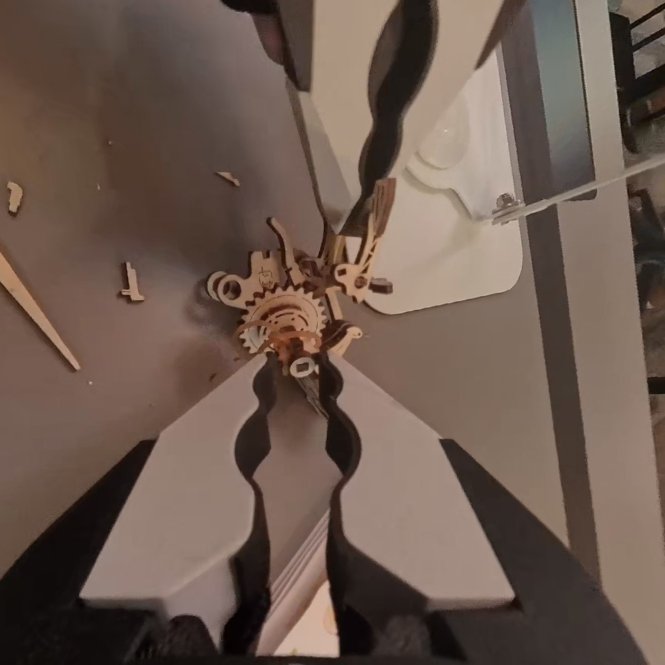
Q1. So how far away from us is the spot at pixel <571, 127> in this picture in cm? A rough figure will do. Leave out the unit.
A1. 42

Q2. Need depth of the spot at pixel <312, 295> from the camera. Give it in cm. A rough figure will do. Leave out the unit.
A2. 16

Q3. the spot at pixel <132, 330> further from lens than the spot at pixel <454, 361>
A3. no

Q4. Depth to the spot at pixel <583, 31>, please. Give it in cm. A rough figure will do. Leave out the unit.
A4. 44

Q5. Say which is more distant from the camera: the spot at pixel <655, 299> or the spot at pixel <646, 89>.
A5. spot at pixel <655, 299>

